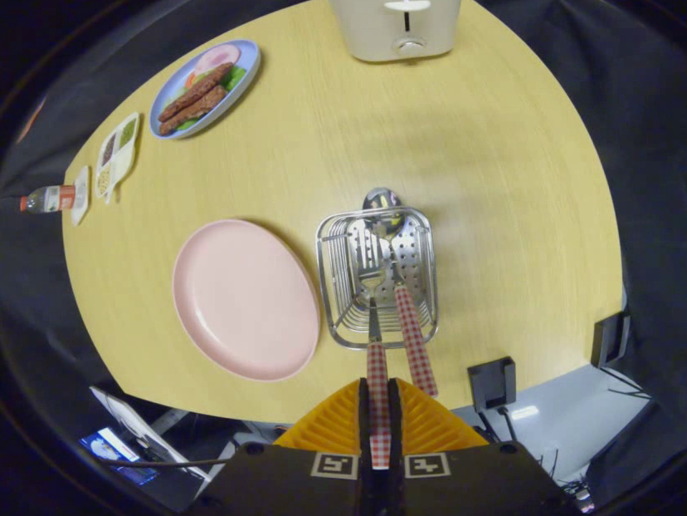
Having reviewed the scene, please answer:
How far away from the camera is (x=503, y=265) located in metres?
0.237

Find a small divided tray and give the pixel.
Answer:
[114,156]

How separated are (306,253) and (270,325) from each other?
0.349ft

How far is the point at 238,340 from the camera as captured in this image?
30.7cm

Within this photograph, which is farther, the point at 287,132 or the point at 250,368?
the point at 250,368

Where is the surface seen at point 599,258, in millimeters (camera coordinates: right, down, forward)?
(299, -4, 206)

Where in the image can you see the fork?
[378, 376]

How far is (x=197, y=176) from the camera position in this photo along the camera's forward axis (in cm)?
29.5

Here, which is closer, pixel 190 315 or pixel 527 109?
pixel 527 109

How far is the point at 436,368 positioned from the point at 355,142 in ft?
0.962

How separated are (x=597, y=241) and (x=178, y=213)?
53.3 centimetres

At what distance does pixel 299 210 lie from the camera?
0.902ft

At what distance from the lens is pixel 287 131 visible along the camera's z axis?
26.6cm

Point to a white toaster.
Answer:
[390,8]

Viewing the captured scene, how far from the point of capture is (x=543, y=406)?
72.5cm

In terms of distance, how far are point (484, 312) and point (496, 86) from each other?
30.2cm

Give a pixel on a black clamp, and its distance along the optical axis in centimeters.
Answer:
(492, 381), 23.6 centimeters

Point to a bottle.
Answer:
[49, 200]

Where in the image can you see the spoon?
[414, 341]

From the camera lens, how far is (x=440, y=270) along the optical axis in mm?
252

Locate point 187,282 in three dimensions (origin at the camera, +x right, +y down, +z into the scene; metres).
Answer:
(-0.205, 0.034, 0.301)

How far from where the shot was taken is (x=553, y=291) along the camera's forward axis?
225 mm
